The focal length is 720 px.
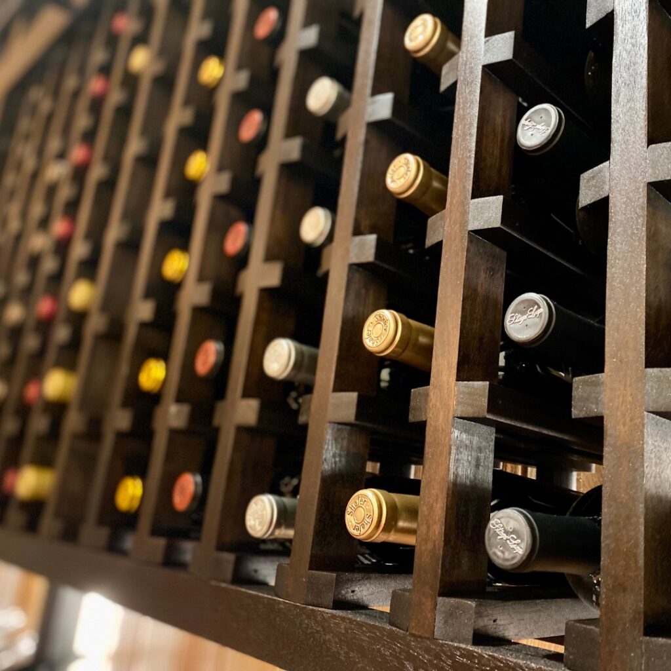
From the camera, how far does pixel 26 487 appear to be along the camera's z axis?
1080 millimetres

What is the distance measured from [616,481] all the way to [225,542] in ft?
1.31

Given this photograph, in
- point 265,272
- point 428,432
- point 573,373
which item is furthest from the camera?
point 265,272

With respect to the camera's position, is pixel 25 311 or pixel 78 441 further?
pixel 25 311

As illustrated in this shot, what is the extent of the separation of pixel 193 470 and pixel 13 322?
695mm

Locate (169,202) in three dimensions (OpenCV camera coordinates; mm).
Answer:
(-219, -176, 951)

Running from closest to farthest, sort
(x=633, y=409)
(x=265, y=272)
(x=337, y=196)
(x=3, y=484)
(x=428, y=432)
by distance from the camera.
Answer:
(x=633, y=409)
(x=428, y=432)
(x=265, y=272)
(x=337, y=196)
(x=3, y=484)

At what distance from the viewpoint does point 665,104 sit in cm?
47

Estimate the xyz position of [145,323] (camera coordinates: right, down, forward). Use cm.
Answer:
(-25, -2, 94)

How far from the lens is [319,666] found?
54 centimetres

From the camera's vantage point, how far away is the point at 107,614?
45.8 inches

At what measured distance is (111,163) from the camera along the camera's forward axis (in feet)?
3.88

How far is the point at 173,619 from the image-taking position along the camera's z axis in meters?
0.71

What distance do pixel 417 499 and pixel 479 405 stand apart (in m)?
0.10

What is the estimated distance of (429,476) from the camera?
50 cm

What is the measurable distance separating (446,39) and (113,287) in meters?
0.62

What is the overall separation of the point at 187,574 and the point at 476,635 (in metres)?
0.35

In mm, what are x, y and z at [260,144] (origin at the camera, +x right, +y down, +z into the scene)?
(-97, -248, 937)

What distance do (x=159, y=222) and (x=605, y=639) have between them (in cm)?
75

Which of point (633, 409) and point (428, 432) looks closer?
point (633, 409)

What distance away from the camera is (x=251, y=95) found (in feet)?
2.86

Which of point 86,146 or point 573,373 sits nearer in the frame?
point 573,373

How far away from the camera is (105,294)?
104 cm
